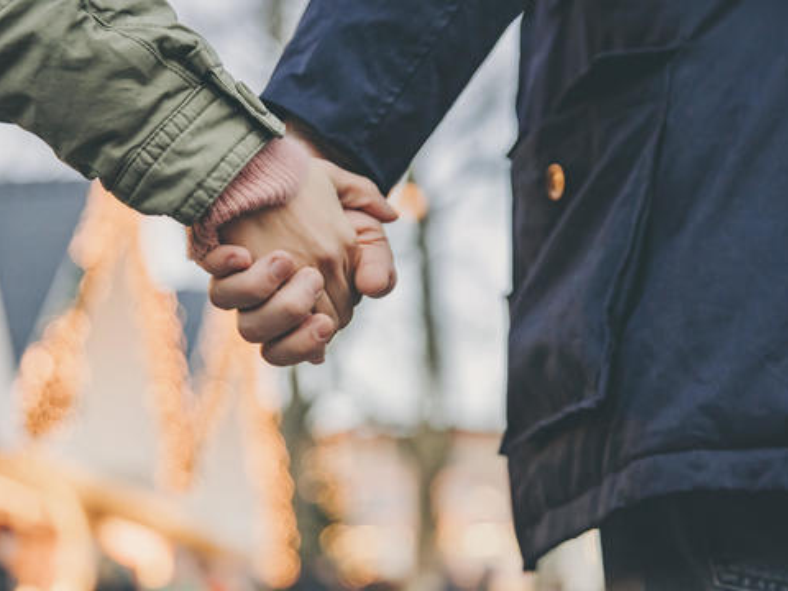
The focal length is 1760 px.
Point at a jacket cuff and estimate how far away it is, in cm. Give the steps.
Pixel: (194, 155)
Edges: (127, 204), (261, 104)
Size in pixels = sqrt((261 - 127)^2 + (204 - 104)^2) = 167 px
Real size: about 8.7 cm
Distance from the camera = focal length * real size / size in pixels = 1760 * 8.7 / 167 = 91.7 cm
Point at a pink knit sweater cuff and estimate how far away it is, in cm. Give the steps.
Pixel: (251, 191)
Edges: (189, 247), (302, 148)
Size in pixels = sqrt((302 - 189)^2 + (247 - 148)^2) = 150 px
Real size: about 8.1 cm
Distance from the camera = focal length * real size / size in pixels = 1760 * 8.1 / 150 = 95.0 cm
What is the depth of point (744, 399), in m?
0.818
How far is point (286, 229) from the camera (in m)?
0.971
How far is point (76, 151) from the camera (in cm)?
90.1
